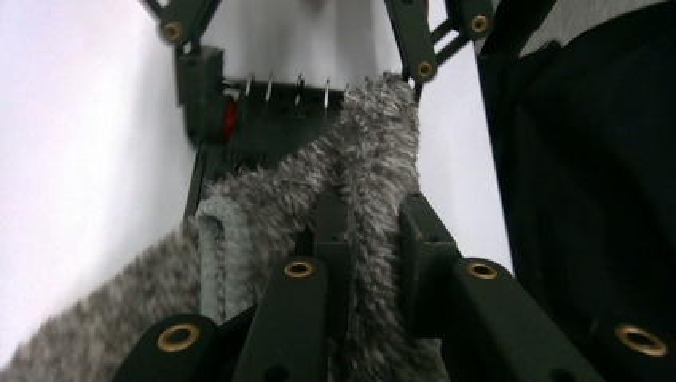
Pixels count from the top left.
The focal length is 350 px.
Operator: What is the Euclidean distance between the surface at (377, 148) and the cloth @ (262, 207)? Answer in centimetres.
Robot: roughly 3.3 cm
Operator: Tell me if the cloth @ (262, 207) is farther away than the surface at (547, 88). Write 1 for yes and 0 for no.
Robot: 0
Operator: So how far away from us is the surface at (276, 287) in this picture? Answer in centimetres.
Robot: roughly 6.1 cm
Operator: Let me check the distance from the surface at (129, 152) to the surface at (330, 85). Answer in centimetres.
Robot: roughly 9.8 cm
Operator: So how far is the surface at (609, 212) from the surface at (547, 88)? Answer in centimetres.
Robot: roughly 10.0 cm
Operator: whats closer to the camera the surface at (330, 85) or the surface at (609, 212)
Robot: the surface at (330, 85)
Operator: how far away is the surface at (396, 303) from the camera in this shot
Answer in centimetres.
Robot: roughly 7.5 cm
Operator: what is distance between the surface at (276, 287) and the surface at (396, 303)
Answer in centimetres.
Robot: roughly 2.9 cm
